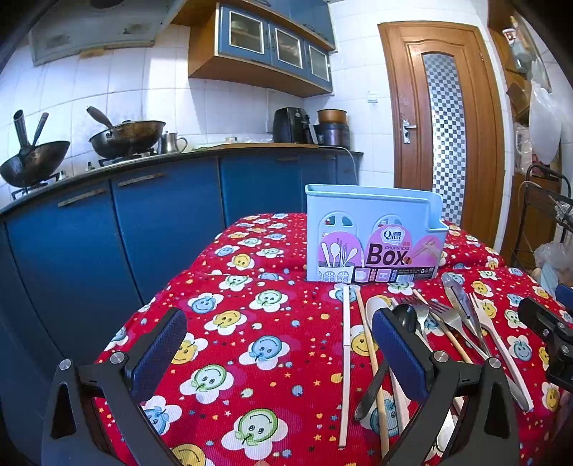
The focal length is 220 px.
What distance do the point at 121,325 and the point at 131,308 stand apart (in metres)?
0.07

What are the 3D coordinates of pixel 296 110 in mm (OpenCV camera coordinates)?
(92, -849, 1204)

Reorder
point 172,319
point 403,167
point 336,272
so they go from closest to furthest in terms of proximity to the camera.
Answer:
point 172,319 < point 336,272 < point 403,167

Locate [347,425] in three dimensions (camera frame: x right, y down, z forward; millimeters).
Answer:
(41, 112, 100)

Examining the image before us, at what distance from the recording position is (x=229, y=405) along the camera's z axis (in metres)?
0.12

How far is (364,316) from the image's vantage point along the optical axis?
0.638 ft

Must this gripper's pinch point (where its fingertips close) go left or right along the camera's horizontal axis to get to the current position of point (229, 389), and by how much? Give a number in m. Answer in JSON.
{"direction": "left", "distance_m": 0.038}

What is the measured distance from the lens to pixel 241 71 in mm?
986

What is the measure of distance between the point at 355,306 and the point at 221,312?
0.14 metres

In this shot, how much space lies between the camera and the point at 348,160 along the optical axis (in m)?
1.41

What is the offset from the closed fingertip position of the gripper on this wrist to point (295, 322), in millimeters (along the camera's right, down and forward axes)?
(14, 38, 71)

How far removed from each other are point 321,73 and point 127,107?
137.5 cm

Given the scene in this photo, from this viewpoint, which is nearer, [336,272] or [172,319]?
[172,319]

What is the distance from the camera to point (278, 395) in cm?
12.9

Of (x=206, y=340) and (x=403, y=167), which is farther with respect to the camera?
(x=403, y=167)

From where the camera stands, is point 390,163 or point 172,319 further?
point 390,163

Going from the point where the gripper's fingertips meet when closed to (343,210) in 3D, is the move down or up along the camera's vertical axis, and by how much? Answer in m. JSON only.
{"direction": "up", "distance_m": 0.072}

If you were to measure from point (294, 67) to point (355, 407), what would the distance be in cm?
159.5

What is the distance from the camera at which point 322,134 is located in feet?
4.72

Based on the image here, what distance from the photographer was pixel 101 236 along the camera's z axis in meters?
0.47

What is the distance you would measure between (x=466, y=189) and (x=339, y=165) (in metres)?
0.93

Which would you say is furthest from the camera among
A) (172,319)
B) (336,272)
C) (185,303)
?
(336,272)

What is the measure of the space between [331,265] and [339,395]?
15.4 cm

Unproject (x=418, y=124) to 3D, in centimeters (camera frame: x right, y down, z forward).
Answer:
(94.5, -83.8, 114.4)

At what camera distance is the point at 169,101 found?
0.90 m

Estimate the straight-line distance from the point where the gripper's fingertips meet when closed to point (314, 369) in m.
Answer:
0.07

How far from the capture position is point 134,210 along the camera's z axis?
53.5 cm
